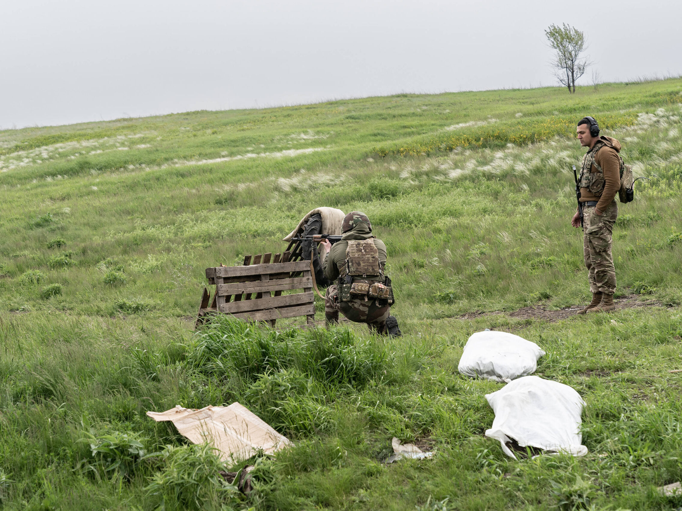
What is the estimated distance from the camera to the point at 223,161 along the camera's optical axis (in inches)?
1040

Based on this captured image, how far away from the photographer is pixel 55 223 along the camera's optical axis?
17324mm

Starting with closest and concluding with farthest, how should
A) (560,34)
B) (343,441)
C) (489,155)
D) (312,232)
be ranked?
(343,441)
(312,232)
(489,155)
(560,34)

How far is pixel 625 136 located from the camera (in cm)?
1670

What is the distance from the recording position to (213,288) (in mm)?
10708

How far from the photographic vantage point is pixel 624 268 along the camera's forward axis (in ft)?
27.0

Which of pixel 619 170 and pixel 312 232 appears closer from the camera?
pixel 619 170

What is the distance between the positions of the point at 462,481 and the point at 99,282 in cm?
1066

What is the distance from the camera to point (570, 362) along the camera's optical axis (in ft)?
15.2

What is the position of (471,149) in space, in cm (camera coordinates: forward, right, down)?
(2149, 546, -444)

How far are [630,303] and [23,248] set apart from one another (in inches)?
621

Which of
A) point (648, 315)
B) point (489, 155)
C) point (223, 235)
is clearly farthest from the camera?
point (489, 155)

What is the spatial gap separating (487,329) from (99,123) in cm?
7003

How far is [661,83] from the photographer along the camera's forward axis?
4532cm

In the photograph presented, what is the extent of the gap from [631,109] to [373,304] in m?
25.6

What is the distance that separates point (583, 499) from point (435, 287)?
21.9ft

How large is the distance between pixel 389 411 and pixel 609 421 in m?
1.48

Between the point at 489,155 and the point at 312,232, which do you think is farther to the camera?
the point at 489,155

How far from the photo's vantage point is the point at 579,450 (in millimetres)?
3120

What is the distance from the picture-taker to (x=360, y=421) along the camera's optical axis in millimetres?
3724

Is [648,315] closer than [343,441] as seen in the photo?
No

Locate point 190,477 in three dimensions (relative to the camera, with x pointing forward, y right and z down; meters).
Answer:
(3.04, -0.90, 1.32)

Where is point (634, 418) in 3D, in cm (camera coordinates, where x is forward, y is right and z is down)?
(334, 190, 106)
